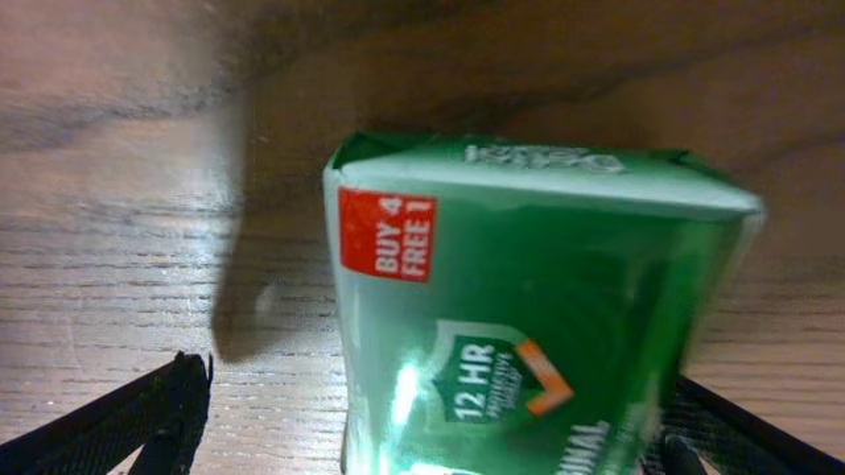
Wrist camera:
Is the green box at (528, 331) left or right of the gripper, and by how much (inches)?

0.6 inches to the right.

